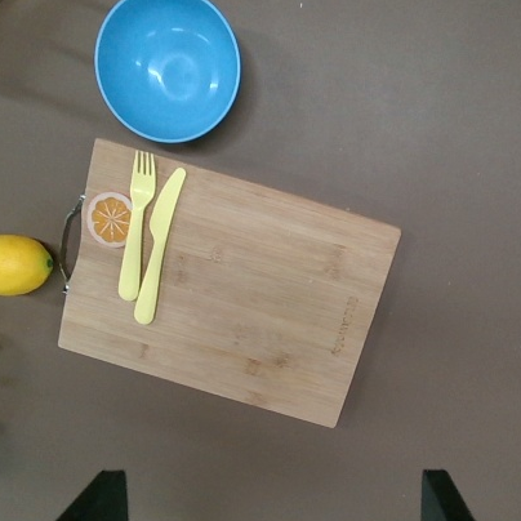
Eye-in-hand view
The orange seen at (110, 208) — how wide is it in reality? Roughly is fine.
about 5cm

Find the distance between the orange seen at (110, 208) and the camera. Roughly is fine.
about 53cm

